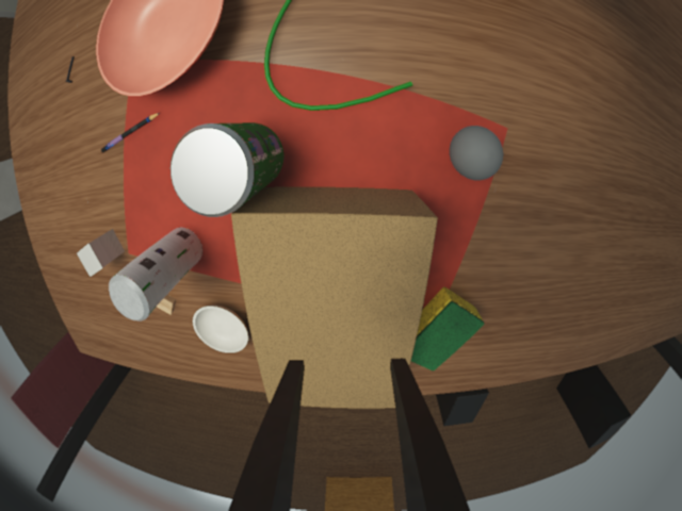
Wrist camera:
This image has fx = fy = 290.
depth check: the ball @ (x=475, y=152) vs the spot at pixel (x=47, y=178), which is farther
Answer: the spot at pixel (x=47, y=178)
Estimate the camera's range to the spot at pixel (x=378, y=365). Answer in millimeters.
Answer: around 285 mm
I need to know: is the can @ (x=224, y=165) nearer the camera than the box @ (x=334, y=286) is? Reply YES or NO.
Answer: YES
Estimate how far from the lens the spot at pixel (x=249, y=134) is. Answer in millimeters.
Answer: around 206 mm
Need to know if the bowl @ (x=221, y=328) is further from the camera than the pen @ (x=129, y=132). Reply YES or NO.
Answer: YES
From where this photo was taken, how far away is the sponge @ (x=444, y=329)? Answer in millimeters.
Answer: around 339 mm
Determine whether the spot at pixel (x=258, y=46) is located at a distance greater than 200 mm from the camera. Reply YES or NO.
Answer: YES
